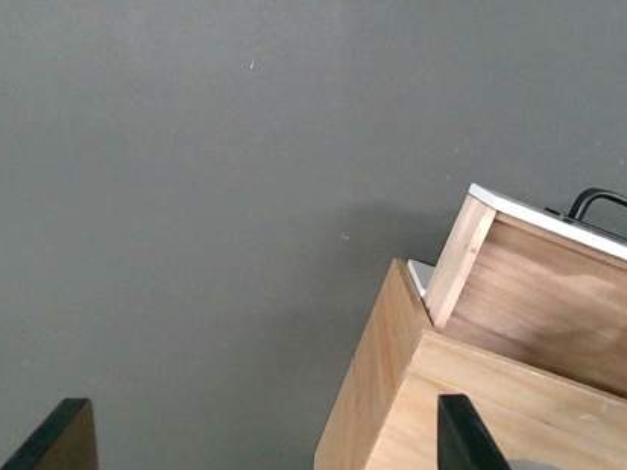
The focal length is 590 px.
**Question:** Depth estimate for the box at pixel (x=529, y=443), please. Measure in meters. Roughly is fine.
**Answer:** Approximately 0.45 m.

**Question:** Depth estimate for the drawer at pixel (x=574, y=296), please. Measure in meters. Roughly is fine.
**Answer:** Approximately 0.51 m.

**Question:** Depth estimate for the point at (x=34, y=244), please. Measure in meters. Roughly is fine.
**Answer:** Approximately 0.65 m.

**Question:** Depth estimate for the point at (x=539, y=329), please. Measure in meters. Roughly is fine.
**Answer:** Approximately 0.52 m.

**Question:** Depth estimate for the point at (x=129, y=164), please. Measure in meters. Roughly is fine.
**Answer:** Approximately 0.62 m.

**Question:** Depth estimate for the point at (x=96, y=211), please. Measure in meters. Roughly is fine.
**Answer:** Approximately 0.64 m.

